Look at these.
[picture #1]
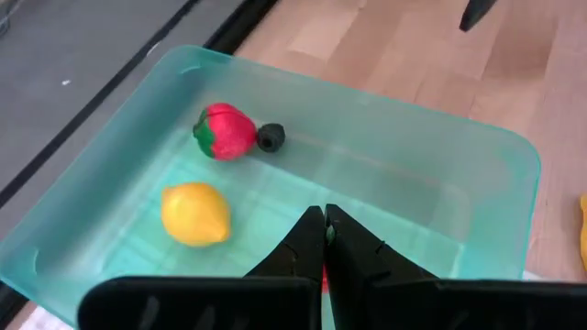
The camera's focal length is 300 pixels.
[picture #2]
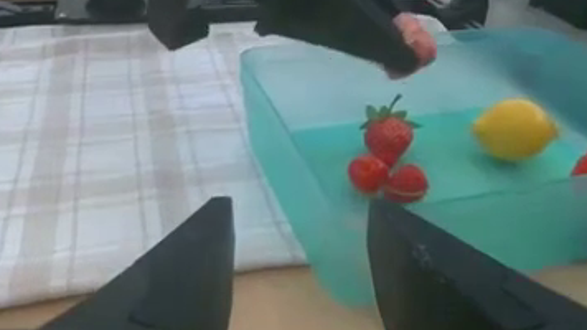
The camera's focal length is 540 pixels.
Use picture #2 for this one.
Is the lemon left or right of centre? right
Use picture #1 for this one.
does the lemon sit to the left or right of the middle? left
